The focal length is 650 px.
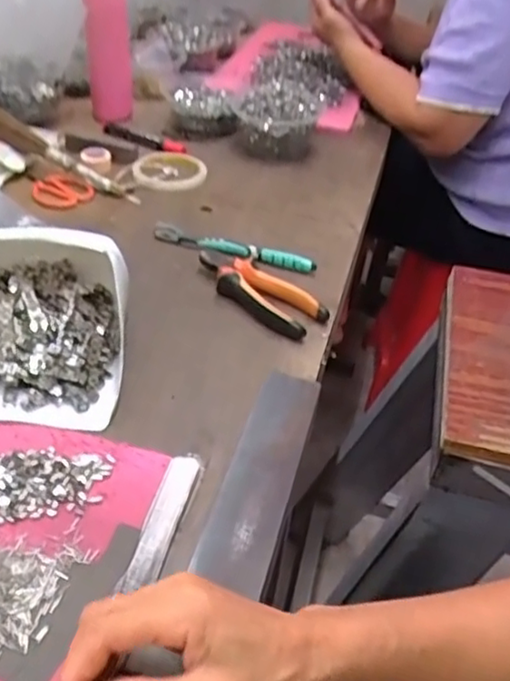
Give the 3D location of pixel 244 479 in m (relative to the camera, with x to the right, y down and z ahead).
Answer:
(-0.008, 0.102, 0.474)

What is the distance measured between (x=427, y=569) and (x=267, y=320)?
304mm

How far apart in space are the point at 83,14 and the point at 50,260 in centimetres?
47.8

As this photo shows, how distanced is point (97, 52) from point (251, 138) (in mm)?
258

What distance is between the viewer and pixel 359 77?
111.9cm

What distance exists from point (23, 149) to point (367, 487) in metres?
0.734

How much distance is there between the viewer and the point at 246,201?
0.848 m

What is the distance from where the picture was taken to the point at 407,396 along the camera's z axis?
0.927 meters

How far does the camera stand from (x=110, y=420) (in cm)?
50.9

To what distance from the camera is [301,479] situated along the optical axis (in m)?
1.457

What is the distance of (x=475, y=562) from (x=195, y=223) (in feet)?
1.603

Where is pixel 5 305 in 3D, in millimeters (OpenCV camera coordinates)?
(-205, -29, 527)

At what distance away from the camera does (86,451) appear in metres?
0.472

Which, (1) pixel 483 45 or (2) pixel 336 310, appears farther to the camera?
(1) pixel 483 45

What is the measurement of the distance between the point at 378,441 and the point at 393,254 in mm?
870

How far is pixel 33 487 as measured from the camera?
440mm

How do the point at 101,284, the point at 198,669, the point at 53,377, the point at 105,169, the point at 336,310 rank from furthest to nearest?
1. the point at 105,169
2. the point at 336,310
3. the point at 101,284
4. the point at 53,377
5. the point at 198,669

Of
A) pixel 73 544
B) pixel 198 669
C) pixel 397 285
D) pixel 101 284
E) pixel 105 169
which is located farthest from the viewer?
pixel 397 285

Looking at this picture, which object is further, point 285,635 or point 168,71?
point 168,71

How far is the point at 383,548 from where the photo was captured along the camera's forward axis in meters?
0.674

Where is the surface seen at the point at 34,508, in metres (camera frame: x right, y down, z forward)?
(-0.148, 0.112, 0.430)

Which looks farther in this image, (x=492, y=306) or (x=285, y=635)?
(x=492, y=306)

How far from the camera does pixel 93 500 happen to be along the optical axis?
1.445 ft
